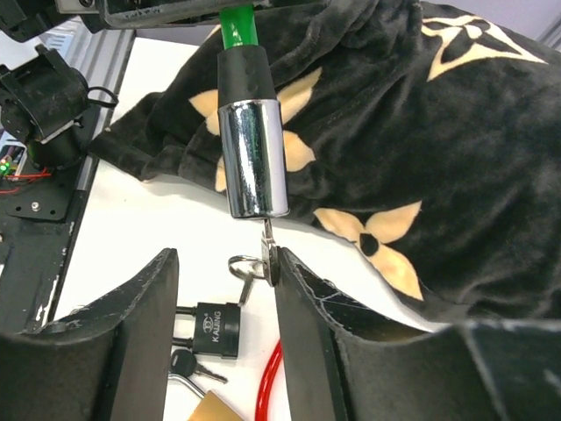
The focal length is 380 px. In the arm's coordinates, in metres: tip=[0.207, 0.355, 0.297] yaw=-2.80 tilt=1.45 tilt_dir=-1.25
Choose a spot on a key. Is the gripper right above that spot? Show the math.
Key: pixel (187, 367)
Spot straight below the gripper: (226, 254)
Error right in the image: about 0.000 m
Error up in the image: about 0.007 m (measured parallel to the ground, though from here the point appears below the landing spot)
Image right, in the arm's axes = (cos(yaw), sin(yaw)) = (cos(-2.80), sin(-2.80)) = (-0.942, -0.335)
Image up, in the arm's axes = (-sin(yaw), cos(yaw)) = (0.335, -0.942)
Move = error right * image right + error up * image up = 0.000 * (-0.942, -0.335) + 0.007 * (0.335, -0.942) = (0.002, -0.007) m
New position = tip + move = (0.207, 0.355) + (0.002, -0.007) = (0.209, 0.348) m
Length of the move = sqrt(0.002^2 + (-0.007)^2) = 0.007 m
Lined up (within 0.02 m)? 0.007 < 0.02, so yes
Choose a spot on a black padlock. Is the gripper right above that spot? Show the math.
Black padlock: pixel (215, 341)
Spot straight below the gripper: (226, 254)
Error right in the image: about 0.027 m (measured parallel to the ground, though from here the point appears left of the landing spot)
Error up in the image: about 0.030 m (measured parallel to the ground, though from here the point appears below the landing spot)
Image right, in the arm's axes = (cos(yaw), sin(yaw)) = (cos(-2.80), sin(-2.80)) = (-0.942, -0.335)
Image up, in the arm's axes = (-sin(yaw), cos(yaw)) = (0.335, -0.942)
Move = error right * image right + error up * image up = 0.027 * (-0.942, -0.335) + 0.030 * (0.335, -0.942) = (-0.015, -0.037) m
New position = tip + move = (0.207, 0.355) + (-0.015, -0.037) = (0.192, 0.318) m
Length of the move = sqrt((-0.015)^2 + (-0.037)^2) = 0.040 m
Lined up (within 0.02 m)? 0.040 >= 0.02, so no
